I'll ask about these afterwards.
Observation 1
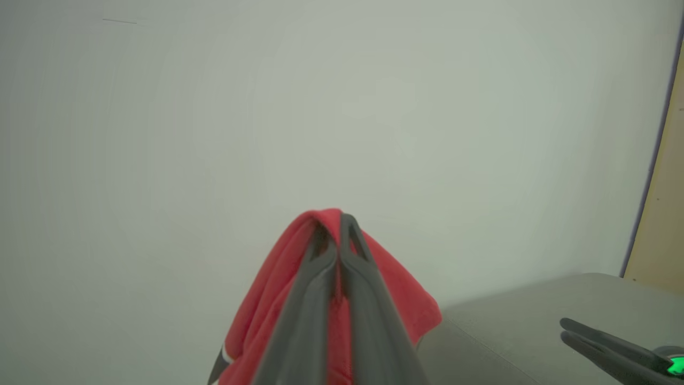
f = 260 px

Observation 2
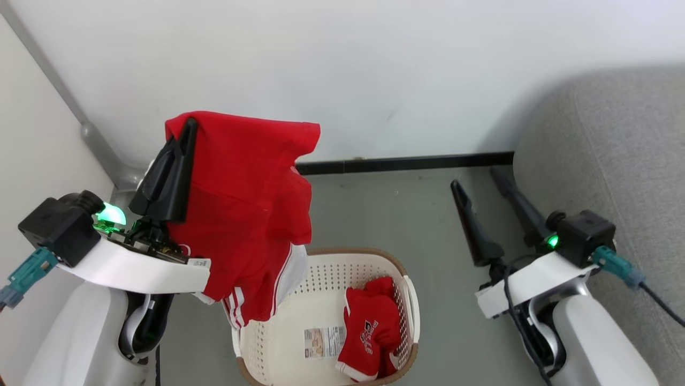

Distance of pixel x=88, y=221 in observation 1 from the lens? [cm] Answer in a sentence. I'd say 38.2 cm.
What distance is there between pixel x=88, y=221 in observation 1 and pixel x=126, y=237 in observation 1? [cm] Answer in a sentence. I'd say 5.5 cm.
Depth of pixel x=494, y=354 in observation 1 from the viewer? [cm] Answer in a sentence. It's 53.2 cm away.
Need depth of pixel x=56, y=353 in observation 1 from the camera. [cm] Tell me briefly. 37.9 cm or so.
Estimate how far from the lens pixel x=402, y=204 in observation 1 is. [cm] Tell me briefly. Looks like 62.7 cm.
